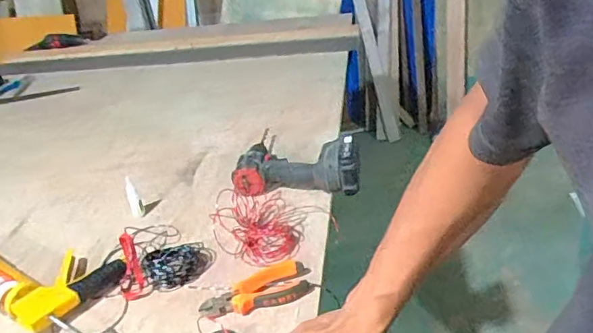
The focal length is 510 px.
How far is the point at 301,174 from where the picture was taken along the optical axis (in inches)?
38.44

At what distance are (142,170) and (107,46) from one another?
3.951 feet

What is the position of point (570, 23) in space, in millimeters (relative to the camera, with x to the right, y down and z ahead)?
(115, -60, 214)

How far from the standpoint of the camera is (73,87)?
6.096ft

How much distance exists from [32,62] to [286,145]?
152.9 centimetres

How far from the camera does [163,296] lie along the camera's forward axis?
0.766 metres

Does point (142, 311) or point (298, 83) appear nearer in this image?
point (142, 311)

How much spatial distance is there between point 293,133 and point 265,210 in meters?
0.366

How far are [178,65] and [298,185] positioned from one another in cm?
110.0

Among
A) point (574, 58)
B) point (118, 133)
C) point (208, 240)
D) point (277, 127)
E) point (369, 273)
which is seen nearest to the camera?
point (574, 58)

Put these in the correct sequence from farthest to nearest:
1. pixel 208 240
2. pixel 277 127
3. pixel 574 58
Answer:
1. pixel 277 127
2. pixel 208 240
3. pixel 574 58

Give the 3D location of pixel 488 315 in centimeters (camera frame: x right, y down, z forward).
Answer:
(68.0, 53.0, 180.6)

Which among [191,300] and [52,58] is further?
[52,58]

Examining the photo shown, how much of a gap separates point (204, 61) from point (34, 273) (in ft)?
3.836

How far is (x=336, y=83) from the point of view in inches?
57.16

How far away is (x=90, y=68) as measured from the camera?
200.2 centimetres

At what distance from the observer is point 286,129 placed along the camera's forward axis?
4.079 feet

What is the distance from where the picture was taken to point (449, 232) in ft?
1.470

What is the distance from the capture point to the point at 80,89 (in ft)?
6.045

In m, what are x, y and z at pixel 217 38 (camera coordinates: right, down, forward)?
(-0.315, -0.508, 2.022)

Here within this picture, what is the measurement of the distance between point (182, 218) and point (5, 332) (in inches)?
13.02

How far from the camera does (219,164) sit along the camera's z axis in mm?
1132

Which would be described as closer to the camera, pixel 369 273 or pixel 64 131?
pixel 369 273
